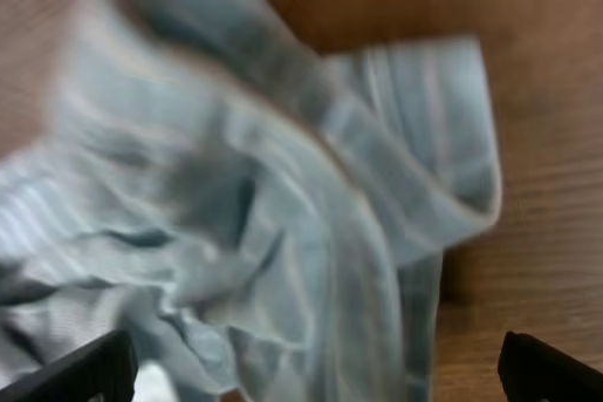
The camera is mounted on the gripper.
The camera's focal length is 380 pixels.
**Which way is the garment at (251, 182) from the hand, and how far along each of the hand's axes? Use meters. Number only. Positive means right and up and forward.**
(-0.021, +0.035, +0.026)

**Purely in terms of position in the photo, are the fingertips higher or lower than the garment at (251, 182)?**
lower

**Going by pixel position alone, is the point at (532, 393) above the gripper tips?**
no

